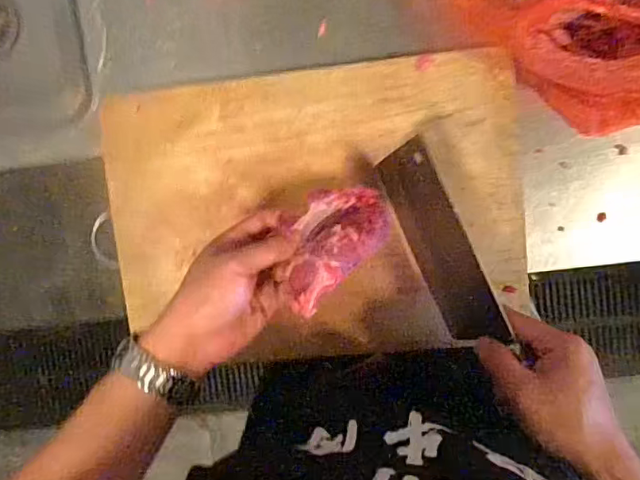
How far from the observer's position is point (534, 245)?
51.1cm

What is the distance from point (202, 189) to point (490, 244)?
281mm

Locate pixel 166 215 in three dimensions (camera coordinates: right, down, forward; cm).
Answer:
(-14.9, -2.4, 49.0)

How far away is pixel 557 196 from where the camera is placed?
1.657 feet

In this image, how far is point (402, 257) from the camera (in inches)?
19.43

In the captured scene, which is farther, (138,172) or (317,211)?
(138,172)

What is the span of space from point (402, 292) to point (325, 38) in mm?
260

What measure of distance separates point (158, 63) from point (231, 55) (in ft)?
0.244

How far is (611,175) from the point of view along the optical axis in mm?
497

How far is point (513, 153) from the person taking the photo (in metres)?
0.471

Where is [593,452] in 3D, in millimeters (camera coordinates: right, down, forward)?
(180, 140, 332)

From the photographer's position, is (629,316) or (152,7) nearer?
(152,7)

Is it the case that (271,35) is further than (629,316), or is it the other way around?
(629,316)

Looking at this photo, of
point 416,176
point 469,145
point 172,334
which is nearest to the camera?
point 172,334

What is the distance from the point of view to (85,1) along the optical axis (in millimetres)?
496

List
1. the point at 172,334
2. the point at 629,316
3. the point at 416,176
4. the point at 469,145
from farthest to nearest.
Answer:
1. the point at 629,316
2. the point at 469,145
3. the point at 416,176
4. the point at 172,334

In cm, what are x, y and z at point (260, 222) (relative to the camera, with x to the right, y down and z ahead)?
(-4.7, -1.4, 39.7)

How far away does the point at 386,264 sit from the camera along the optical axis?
497mm

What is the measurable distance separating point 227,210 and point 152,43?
7.21 inches

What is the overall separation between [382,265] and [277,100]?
0.617 feet

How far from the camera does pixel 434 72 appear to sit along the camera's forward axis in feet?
1.507

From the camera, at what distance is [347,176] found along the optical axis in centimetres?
48.8

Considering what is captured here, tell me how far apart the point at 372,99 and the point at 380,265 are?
15.9cm
